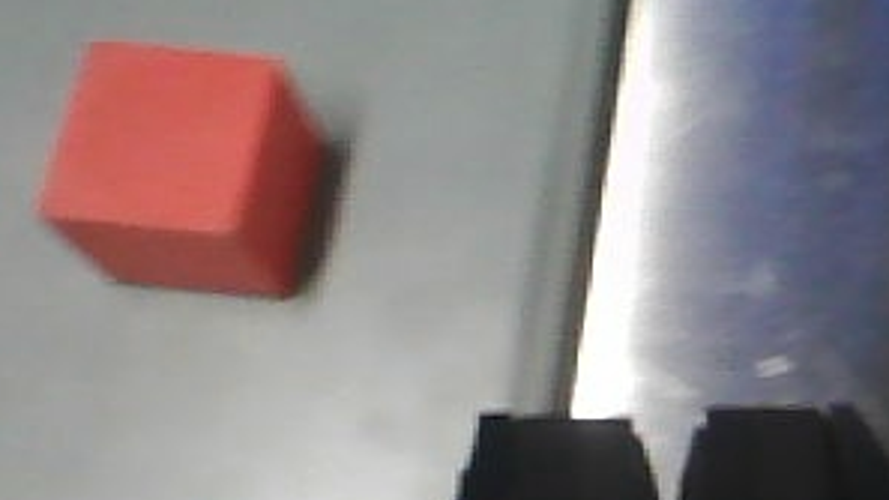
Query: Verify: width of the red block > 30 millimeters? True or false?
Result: True
